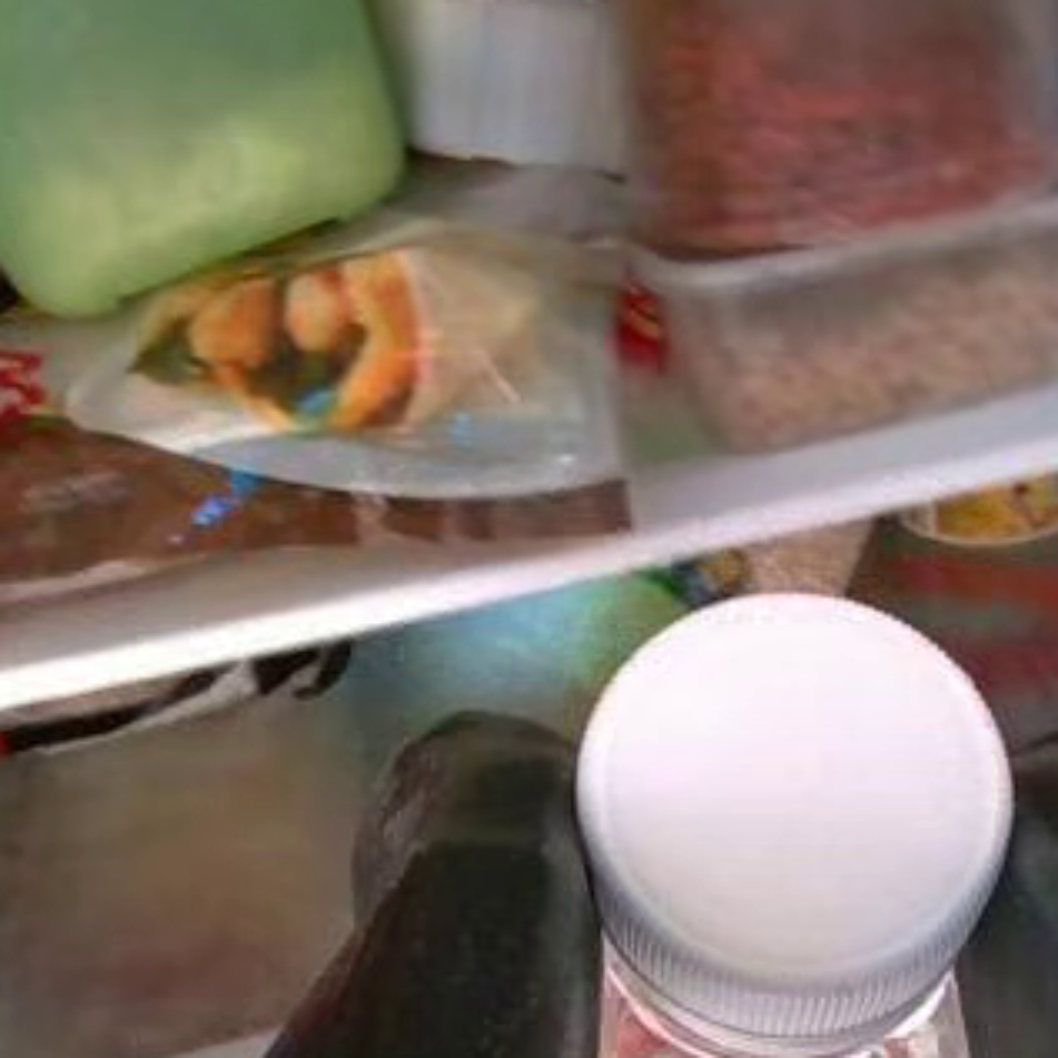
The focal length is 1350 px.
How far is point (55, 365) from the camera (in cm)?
31.0
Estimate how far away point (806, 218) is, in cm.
30.4
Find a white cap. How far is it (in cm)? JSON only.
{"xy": [792, 765], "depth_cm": 8.8}
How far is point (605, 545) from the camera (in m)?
0.30
